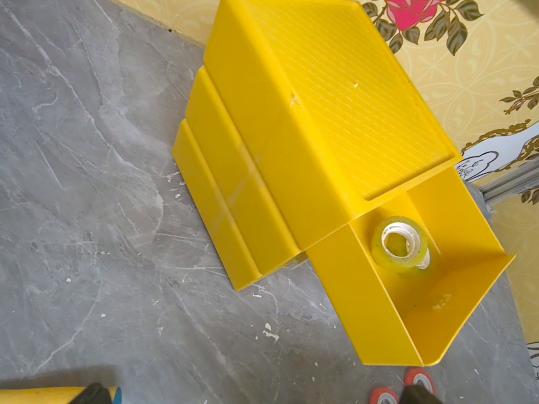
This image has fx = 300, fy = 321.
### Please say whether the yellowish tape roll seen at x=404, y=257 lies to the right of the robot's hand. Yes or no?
yes

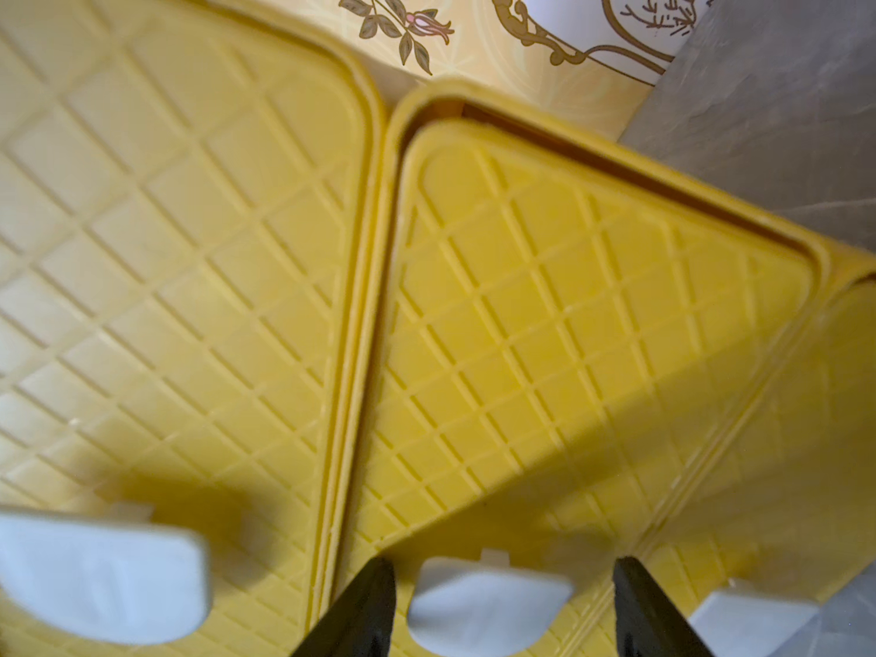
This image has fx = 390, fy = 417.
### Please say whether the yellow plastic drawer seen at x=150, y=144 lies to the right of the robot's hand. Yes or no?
no

